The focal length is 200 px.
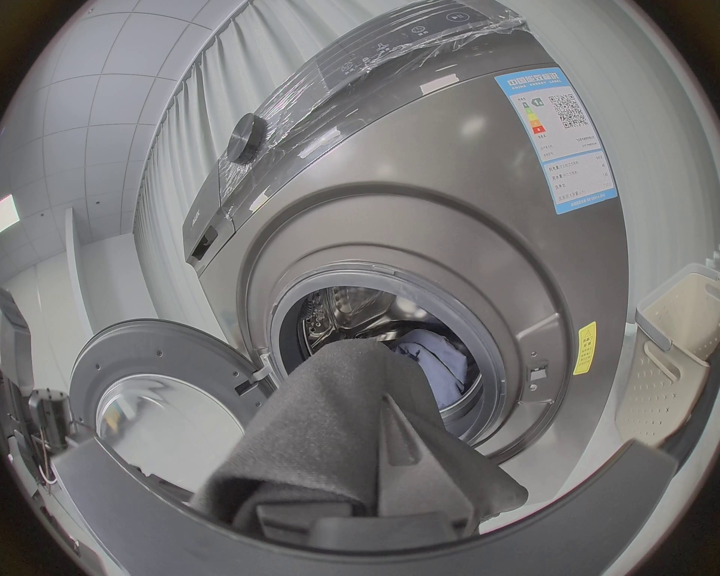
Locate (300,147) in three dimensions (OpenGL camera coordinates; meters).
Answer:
(-0.055, 0.128, -0.151)

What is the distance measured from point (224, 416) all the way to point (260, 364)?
0.374 ft

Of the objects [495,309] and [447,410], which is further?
[447,410]

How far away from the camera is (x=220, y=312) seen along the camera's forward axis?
1.053ft

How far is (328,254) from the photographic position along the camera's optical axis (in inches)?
7.62

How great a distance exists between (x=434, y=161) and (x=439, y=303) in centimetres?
11.0

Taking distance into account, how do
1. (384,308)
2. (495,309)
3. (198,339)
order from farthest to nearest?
(384,308) → (198,339) → (495,309)

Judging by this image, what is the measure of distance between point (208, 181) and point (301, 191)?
20.4 cm

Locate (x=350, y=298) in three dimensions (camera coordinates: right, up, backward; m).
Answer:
(-0.029, -0.032, -0.559)

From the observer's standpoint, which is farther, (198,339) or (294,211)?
(198,339)

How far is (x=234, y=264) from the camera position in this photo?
0.248 meters

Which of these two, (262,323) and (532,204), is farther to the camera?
(262,323)

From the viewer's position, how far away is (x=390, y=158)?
0.428 ft

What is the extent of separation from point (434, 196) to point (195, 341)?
36.4 cm

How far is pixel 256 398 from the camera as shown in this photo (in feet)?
0.917

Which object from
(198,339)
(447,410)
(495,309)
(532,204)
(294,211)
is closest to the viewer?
(532,204)

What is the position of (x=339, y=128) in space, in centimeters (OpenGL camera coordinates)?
(-1.7, 13.1, -13.3)

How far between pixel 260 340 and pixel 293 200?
24.0 centimetres

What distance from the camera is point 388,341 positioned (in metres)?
0.490

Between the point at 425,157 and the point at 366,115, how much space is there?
0.193 feet

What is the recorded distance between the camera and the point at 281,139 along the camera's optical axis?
148 mm

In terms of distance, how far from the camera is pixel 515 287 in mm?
129

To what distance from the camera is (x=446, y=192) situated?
12.6 cm
